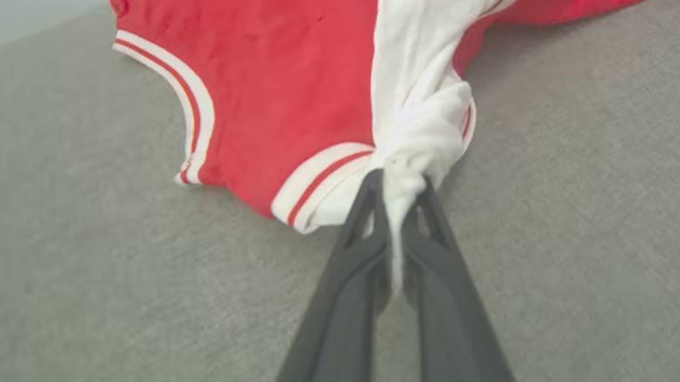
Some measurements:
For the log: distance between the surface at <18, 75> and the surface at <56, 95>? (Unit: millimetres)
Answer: 56mm
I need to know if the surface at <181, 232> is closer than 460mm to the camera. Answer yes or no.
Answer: yes
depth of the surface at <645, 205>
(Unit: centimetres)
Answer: 17.1cm
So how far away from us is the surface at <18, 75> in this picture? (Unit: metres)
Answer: 0.326m
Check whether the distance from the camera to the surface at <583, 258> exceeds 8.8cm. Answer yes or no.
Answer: yes
